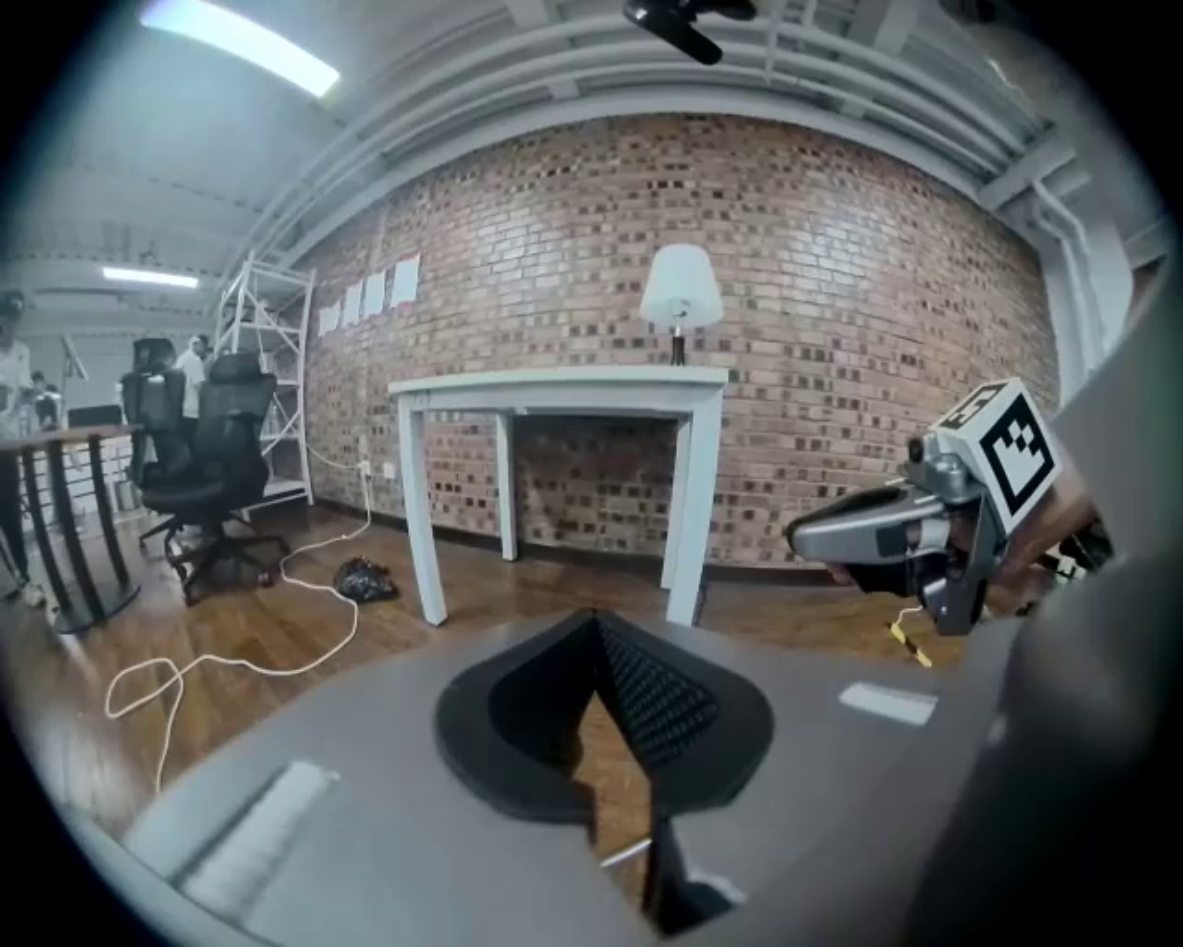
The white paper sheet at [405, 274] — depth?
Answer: It's roughly 1234 mm from the lens.
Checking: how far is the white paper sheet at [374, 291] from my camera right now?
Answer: Around 1302 mm.
